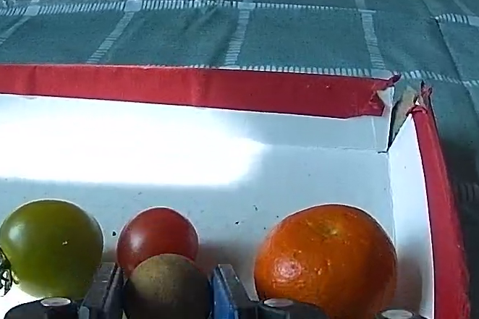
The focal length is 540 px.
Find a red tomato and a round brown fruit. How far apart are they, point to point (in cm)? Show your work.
Red tomato: pixel (157, 231), depth: about 17.6 cm
Round brown fruit: pixel (165, 293), depth: about 13.2 cm
Gap in the image plane: about 0.9 cm
Depth gap = 17.6 - 13.2 = 4.4 cm
Total distance = sqrt(gap in the image plane^2 + depth gap^2) = sqrt(0.9^2 + 4.4^2) = 4.5 cm
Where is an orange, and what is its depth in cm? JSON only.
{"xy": [330, 257], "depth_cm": 14.5}
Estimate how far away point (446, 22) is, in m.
0.357
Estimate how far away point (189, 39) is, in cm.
36.1
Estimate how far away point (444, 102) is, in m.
0.265
